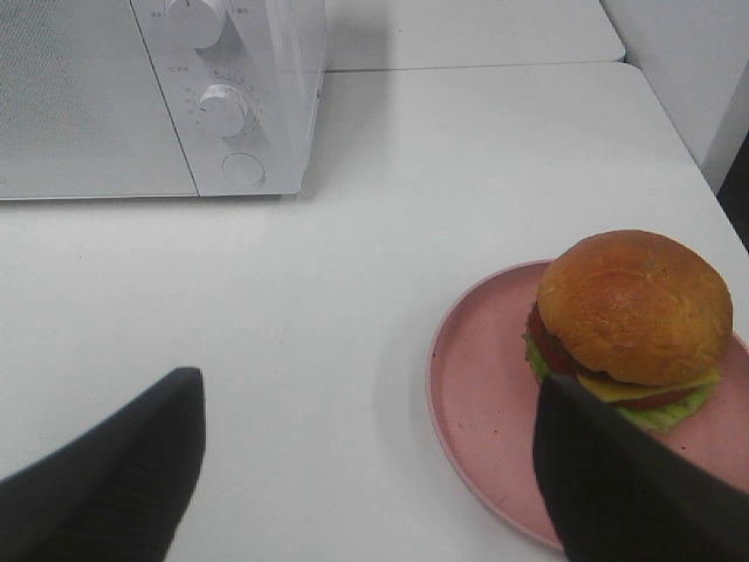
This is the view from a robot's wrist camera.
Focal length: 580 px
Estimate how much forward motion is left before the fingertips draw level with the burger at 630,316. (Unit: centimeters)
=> About 18.1 cm.
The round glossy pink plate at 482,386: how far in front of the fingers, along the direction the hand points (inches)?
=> About 9.0 in.
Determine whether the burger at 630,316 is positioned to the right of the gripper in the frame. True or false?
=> True.
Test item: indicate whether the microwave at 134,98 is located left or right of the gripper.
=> Left.
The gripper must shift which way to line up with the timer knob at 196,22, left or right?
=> Left.
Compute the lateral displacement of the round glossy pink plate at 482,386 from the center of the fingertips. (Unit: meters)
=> Right by 0.075 m.
